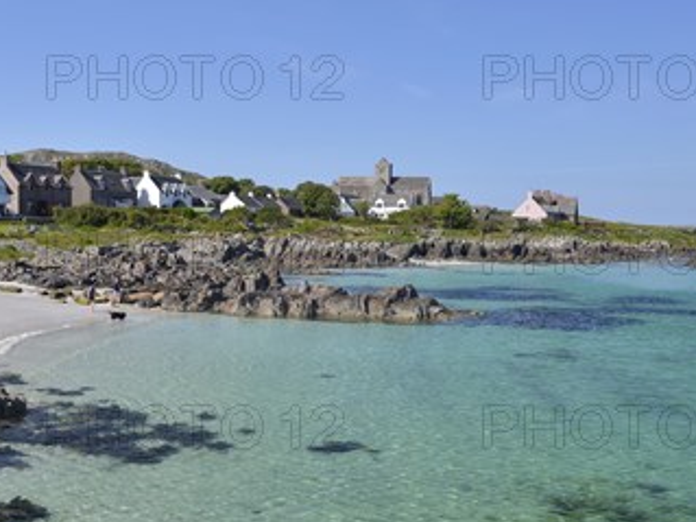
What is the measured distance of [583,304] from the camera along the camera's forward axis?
62.6 meters

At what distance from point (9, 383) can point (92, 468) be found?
885 cm

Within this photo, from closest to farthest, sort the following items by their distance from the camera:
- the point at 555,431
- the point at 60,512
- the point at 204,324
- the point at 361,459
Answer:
the point at 60,512
the point at 361,459
the point at 555,431
the point at 204,324

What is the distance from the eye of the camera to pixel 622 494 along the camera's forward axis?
18.2 metres

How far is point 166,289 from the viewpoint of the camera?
172ft

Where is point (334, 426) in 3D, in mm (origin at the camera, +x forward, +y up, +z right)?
(22843, -4697, -384)

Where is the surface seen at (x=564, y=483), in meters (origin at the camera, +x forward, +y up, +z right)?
(18.75, -5.05, 4.84)

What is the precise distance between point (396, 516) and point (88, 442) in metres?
8.14

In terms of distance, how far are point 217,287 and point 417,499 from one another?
125ft

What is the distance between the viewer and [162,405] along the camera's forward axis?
23.9 m

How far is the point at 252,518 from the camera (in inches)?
596

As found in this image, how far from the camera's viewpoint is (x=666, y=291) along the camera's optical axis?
252ft

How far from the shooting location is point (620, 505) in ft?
57.3

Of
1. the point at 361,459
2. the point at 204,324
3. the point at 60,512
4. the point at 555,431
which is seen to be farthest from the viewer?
the point at 204,324

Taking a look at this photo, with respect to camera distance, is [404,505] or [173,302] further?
[173,302]

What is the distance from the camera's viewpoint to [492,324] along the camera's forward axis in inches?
1902

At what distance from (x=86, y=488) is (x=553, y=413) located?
15205 millimetres

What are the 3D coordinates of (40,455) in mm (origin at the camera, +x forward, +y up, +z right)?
(17929, -4480, -7092)

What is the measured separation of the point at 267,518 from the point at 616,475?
29.7 ft

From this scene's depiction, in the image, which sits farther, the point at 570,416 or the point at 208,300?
the point at 208,300

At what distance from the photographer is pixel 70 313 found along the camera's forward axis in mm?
41715

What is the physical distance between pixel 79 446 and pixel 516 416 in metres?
13.1

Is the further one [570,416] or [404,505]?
[570,416]
